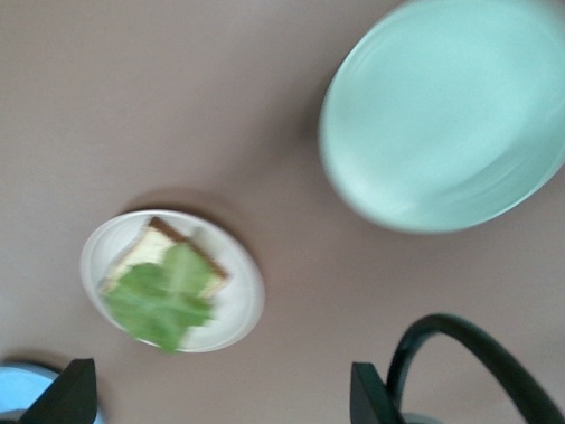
| breadth of the leaf at x=154, y=300 | 10 cm |
